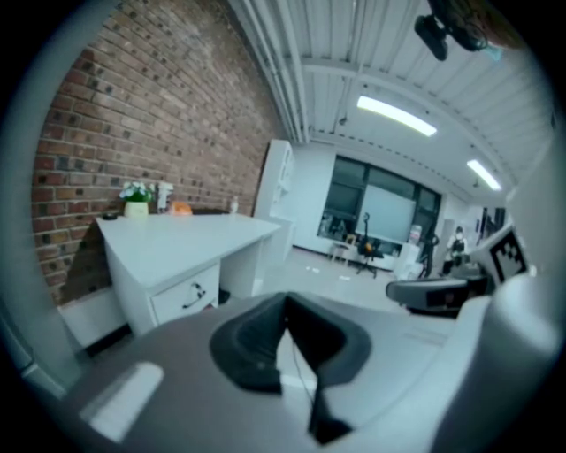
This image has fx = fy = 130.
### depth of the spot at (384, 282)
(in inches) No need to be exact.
Around 84 inches.

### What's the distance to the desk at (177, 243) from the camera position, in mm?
Around 384 millimeters.

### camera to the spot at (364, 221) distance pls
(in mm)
Around 2468 millimeters.

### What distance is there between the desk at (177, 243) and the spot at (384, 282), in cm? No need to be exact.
Around 310 centimeters.

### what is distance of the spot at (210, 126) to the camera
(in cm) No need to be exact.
Around 81 centimeters.

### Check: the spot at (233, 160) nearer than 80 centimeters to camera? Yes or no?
No.

